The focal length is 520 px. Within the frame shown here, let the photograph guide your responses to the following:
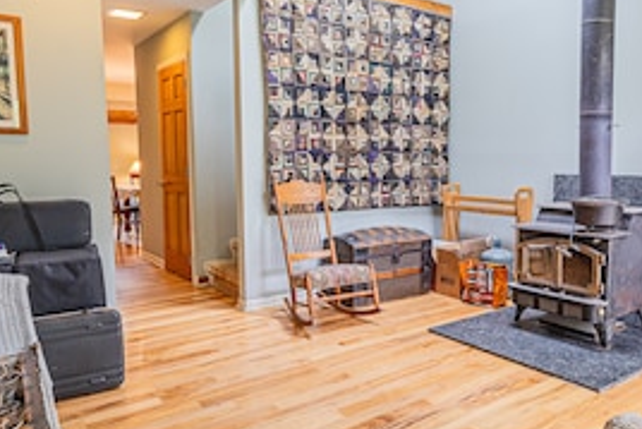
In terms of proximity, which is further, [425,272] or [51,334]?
[425,272]

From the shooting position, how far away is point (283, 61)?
388 cm

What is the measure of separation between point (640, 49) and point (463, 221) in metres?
1.98

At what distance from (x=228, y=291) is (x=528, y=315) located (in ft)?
7.80

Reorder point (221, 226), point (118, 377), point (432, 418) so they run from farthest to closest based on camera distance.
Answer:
1. point (221, 226)
2. point (118, 377)
3. point (432, 418)

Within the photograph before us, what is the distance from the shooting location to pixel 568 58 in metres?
3.71

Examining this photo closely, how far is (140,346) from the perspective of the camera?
3.32 meters

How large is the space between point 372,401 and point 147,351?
4.81 feet

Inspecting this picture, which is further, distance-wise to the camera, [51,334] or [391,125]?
[391,125]

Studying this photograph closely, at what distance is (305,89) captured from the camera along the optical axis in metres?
3.99

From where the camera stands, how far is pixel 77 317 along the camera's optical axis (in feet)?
8.86

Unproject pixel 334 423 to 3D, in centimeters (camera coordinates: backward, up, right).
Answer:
(-228, -90, 9)

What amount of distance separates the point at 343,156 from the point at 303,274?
111 cm

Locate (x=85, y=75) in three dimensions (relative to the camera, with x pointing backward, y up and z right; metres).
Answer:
(-3.36, 0.85, -1.38)

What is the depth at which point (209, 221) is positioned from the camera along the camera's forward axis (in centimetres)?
488

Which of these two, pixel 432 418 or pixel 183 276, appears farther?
pixel 183 276

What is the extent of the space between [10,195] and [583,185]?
343cm

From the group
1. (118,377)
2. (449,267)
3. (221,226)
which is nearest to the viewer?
(118,377)

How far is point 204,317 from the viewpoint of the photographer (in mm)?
3856

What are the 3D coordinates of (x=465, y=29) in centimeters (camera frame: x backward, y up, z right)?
(-440, 162, 132)

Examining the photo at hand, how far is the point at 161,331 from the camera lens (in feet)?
11.7

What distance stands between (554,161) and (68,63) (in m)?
3.40

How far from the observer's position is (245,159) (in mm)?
3849
